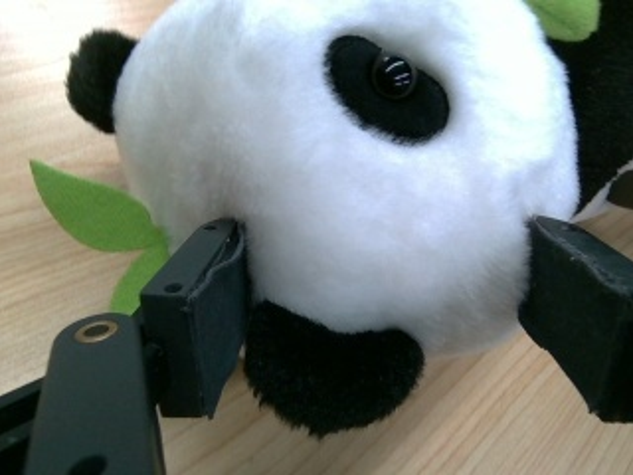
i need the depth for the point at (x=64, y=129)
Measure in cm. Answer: 17.5 cm
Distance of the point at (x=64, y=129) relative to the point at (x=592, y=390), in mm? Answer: 193 mm
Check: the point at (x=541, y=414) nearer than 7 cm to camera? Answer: No
